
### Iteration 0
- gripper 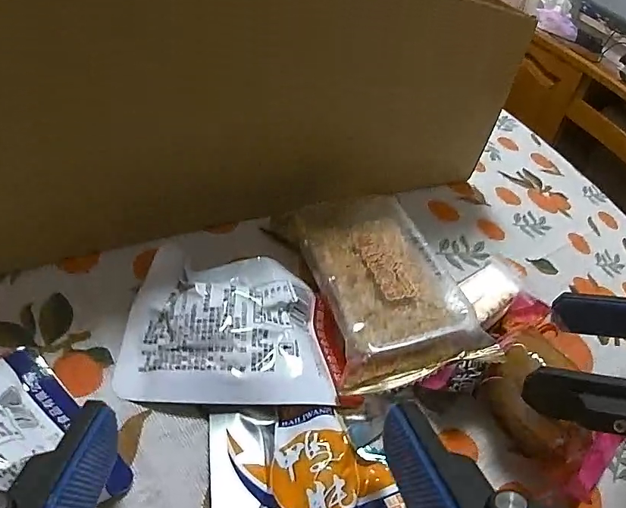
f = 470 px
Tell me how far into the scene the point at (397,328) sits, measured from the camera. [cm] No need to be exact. 16
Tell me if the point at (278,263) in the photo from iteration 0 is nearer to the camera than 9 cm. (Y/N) N

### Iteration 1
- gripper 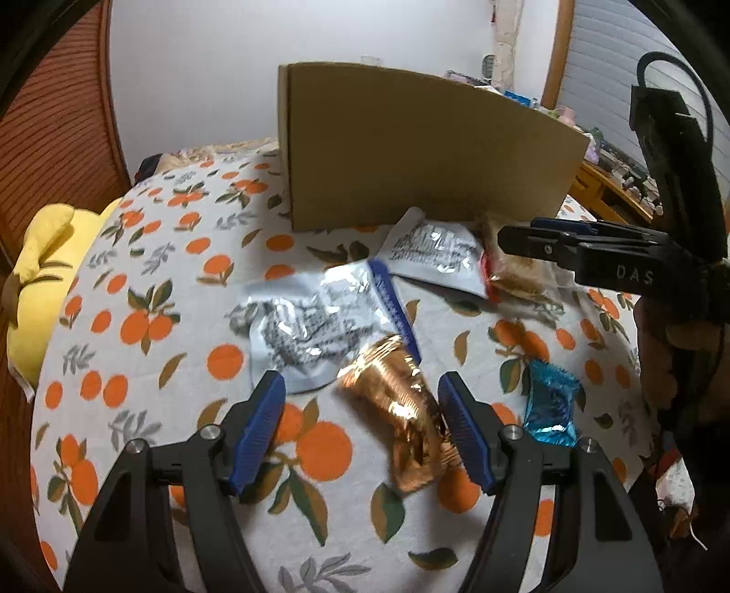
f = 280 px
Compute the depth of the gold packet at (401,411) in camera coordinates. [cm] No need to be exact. 10

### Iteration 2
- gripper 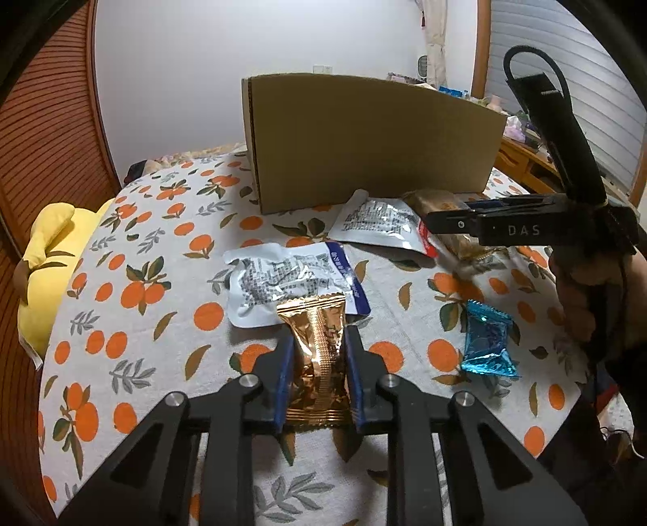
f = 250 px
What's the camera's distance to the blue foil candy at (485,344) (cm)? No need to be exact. 11
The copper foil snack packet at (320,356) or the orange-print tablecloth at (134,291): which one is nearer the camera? copper foil snack packet
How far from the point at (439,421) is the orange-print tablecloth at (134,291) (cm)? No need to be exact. 20
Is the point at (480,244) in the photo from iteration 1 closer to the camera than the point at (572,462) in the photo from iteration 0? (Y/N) N

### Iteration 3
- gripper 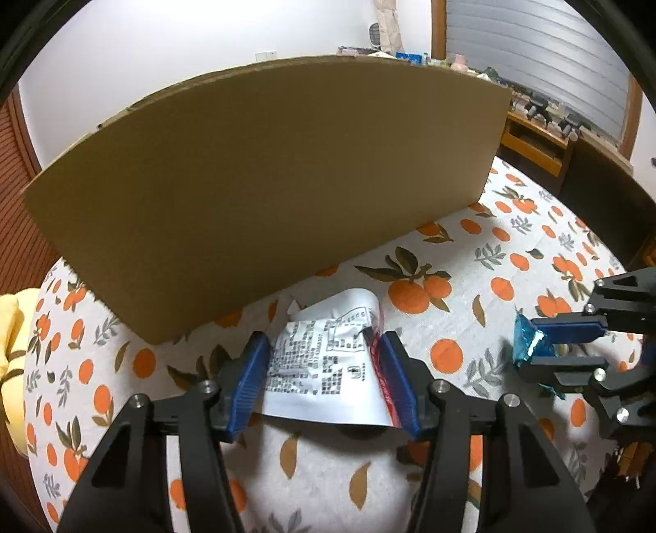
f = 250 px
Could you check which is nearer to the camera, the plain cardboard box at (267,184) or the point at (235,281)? plain cardboard box at (267,184)
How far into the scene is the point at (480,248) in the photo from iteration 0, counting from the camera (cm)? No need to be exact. 25
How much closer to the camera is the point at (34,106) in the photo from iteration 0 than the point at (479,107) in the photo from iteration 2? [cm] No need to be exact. 6

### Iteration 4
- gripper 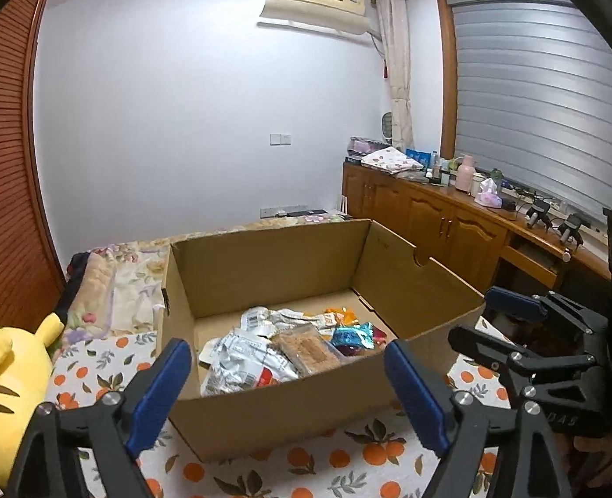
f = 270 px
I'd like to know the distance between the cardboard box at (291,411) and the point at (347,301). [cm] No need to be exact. 27
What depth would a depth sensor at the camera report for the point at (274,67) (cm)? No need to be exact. 170
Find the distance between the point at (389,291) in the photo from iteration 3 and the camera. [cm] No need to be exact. 15
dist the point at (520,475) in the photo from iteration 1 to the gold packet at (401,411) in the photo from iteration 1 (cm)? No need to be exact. 6

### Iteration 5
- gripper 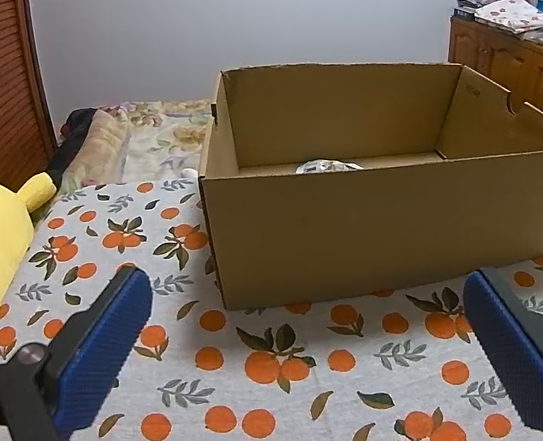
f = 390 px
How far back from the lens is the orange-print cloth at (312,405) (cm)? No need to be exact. 23
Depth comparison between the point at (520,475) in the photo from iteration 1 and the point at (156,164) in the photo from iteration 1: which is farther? point at (156,164) in the photo from iteration 1
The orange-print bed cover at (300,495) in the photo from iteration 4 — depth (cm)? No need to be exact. 16
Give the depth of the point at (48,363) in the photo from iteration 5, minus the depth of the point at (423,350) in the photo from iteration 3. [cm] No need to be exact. -5
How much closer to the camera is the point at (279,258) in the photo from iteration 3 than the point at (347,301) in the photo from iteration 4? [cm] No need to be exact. 29
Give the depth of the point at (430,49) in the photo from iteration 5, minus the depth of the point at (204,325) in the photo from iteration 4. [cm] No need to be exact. 172
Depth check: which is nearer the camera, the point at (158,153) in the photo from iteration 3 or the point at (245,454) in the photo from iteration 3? point at (158,153) in the photo from iteration 3
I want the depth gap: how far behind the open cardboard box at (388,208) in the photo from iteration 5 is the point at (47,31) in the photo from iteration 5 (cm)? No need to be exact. 149
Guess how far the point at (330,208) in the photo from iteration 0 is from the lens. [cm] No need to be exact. 21
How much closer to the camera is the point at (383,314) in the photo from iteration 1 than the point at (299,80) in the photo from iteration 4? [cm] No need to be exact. 168
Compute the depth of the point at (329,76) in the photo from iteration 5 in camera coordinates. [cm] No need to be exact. 42
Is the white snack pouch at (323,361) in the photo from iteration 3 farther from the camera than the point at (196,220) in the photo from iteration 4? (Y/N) N
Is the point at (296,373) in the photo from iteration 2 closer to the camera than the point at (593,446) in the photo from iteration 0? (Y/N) Y
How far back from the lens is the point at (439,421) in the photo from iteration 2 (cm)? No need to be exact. 6
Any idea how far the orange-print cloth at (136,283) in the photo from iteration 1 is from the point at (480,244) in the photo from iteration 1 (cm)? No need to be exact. 27
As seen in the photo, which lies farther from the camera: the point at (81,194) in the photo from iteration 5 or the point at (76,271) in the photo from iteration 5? point at (81,194) in the photo from iteration 5
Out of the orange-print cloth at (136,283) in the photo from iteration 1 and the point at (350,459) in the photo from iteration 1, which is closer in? point at (350,459) in the photo from iteration 1
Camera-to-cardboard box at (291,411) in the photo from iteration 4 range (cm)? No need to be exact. 17
